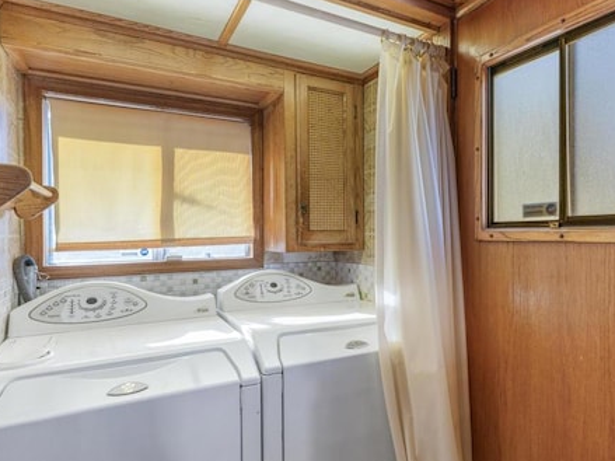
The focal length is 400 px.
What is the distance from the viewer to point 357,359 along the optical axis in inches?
58.8

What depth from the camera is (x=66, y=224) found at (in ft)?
6.80

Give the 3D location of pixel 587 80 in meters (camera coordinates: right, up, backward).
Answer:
(0.79, 0.42, -1.04)

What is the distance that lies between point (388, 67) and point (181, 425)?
1.39m

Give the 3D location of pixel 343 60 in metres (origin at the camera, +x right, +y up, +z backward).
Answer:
(0.20, 0.88, -2.07)

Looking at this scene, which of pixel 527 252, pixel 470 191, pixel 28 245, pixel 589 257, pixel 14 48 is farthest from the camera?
pixel 28 245

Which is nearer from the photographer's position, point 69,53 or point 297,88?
point 69,53

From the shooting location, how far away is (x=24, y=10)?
168 cm

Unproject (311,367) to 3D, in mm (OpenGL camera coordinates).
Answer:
(23, -484, -1428)

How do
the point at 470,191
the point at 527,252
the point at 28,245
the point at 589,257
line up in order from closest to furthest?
the point at 589,257 < the point at 527,252 < the point at 470,191 < the point at 28,245

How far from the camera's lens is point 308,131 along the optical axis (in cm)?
216

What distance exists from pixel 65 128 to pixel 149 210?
1.70 feet

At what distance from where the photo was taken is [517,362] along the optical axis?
49.6 inches

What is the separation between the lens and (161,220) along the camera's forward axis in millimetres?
2215

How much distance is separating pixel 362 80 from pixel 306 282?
1.17 meters

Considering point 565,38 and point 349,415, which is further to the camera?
point 349,415

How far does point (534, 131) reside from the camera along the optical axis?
47.3 inches

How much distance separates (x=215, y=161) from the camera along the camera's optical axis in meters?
2.34

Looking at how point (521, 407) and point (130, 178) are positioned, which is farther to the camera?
point (130, 178)

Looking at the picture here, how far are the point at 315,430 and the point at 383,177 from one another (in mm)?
941

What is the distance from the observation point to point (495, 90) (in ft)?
4.41

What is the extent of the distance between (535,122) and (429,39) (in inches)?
25.7

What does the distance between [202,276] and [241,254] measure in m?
0.26
